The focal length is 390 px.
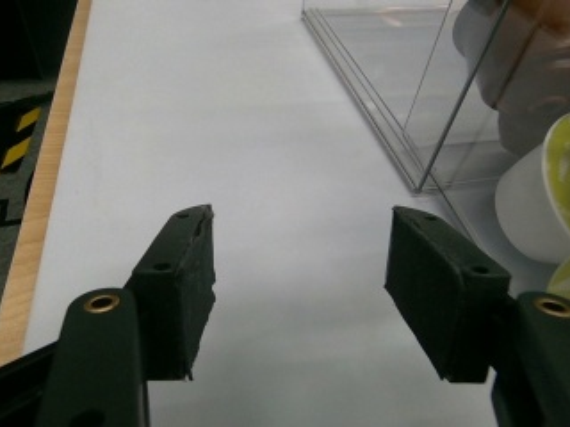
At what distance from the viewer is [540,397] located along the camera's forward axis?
59 mm

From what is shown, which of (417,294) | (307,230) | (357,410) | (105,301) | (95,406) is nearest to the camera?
(95,406)

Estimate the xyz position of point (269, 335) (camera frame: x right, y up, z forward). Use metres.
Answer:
(-0.007, -0.056, 0.177)

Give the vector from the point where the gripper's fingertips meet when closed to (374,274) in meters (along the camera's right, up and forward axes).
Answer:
(0.047, -0.027, 0.106)

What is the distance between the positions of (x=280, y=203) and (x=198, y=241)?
0.527 feet

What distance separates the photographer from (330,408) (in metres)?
0.161

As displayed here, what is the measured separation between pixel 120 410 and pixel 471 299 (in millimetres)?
62

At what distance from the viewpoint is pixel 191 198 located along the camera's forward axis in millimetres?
231

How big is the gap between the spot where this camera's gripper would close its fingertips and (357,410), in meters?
0.094

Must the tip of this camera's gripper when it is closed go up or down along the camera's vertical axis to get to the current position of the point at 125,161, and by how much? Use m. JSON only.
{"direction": "up", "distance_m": 0.041}

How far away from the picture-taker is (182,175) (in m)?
0.244

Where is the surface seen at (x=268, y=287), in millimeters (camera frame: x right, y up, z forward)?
(-9, -38, 197)

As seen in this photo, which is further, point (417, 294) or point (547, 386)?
point (417, 294)

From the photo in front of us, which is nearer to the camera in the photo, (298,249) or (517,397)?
(517,397)

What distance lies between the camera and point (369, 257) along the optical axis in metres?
0.228

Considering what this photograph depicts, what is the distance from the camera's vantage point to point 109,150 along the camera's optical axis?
247 mm

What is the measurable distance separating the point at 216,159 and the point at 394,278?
18.0 centimetres

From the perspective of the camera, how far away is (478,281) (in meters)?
0.072

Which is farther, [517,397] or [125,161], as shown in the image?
[125,161]

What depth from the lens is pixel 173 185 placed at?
0.236 metres

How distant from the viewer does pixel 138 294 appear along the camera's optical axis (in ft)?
0.229

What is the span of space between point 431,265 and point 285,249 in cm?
13.8

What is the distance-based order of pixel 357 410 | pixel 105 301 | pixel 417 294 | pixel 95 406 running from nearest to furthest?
pixel 95 406 < pixel 105 301 < pixel 417 294 < pixel 357 410

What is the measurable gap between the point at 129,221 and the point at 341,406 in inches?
5.60

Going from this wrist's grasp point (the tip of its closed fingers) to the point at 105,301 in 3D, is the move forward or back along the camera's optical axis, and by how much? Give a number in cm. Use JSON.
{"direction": "back", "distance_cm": 4.7}

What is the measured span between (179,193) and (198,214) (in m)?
0.138

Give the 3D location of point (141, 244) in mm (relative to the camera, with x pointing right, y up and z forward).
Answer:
(-76, -17, 201)
